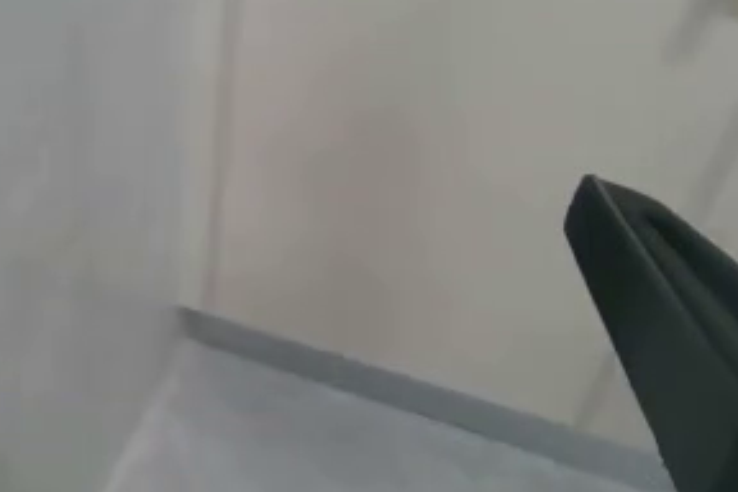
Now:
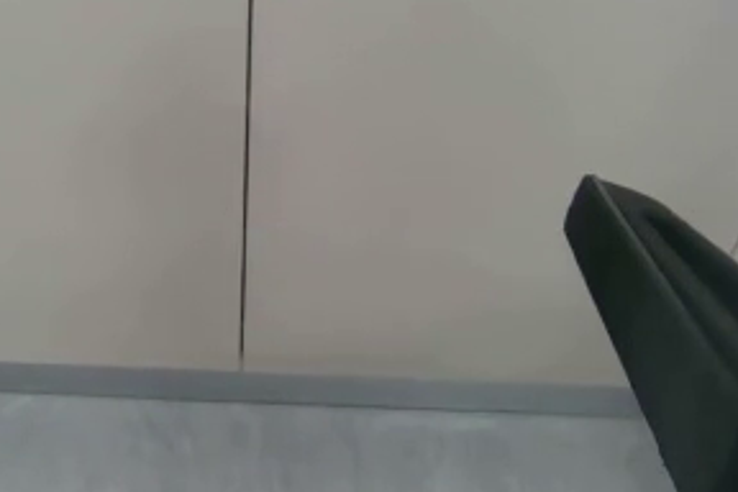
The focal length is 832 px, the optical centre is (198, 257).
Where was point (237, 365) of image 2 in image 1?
[568, 419]
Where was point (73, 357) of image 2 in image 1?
[421, 373]
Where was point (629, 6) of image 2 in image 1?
out of view
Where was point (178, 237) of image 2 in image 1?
[577, 293]
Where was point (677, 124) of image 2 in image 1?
out of view
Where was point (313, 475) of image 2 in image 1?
out of view
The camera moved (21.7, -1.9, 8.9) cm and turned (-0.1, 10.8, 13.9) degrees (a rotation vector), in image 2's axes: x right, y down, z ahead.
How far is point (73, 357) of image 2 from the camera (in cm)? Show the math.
Match in image 1: (421, 373)
Lens distortion: small
Corrected for the turn = (421, 373) rotated by (0.1, -10.8, -13.9) degrees = (281, 331)
Shift in x = 281 − 73 = 208 px
Pixels from centre = 281 − 198 = 83 px
Depth = (focal length × move right − pixels from centre × move ahead) ÷ shift = (832 × 21.7 − 83 × 8.9) ÷ 208 = (18054.4 − 738.7) ÷ 208 = 17315.7 ÷ 208 = 83.2 cm
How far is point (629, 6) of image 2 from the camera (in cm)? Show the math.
Match in image 1: out of view, so can't triangulate
Estimated depth ≈ 55.5 cm
